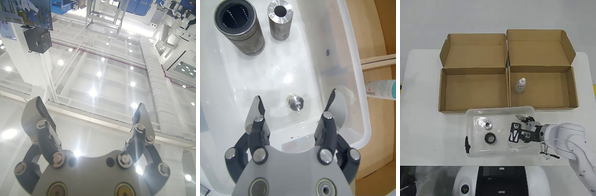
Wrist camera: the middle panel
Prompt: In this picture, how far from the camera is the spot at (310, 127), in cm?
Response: 20.2 cm

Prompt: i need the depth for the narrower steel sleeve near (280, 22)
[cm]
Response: 12.3 cm

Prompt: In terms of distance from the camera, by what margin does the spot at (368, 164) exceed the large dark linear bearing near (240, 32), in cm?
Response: 15.3 cm

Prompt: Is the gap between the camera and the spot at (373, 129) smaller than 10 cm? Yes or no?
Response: no

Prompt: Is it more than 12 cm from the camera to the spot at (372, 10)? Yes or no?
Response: yes

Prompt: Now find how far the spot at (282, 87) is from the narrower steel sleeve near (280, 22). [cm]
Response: 11.0 cm

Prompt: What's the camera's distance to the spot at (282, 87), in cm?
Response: 18.3 cm

